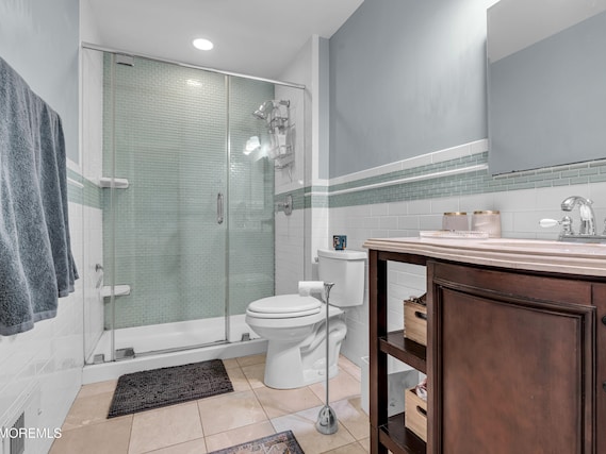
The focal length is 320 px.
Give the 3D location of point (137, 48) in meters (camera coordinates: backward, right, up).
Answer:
(-2.54, -1.33, 1.44)

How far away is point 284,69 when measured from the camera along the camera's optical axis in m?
2.89

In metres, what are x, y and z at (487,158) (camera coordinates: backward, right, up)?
(-1.31, 0.75, 0.28)

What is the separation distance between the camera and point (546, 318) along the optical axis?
63 cm

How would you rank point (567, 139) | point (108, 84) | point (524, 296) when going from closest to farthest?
point (524, 296)
point (567, 139)
point (108, 84)

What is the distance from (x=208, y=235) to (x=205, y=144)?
76cm

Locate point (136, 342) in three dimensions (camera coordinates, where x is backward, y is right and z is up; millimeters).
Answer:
(-2350, -1240, -865)

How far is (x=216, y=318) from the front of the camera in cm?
266

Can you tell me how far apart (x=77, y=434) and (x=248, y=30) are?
2613 mm

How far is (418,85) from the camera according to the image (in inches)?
65.1

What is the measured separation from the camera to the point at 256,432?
144cm

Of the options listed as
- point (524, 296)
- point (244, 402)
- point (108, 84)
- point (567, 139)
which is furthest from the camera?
point (108, 84)

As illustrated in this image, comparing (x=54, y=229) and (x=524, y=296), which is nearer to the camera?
(x=524, y=296)

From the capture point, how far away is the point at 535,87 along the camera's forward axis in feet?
3.76

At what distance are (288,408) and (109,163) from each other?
2.00 m

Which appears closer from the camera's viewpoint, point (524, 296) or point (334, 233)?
point (524, 296)

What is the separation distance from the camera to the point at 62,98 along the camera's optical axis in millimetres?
1533

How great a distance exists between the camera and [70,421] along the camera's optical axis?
1.50 metres

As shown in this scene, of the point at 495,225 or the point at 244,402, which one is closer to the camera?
the point at 495,225

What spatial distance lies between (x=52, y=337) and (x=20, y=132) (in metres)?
0.93

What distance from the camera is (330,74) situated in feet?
8.05

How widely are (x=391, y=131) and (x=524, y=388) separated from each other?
1.47 metres

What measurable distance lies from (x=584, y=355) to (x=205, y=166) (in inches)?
99.3
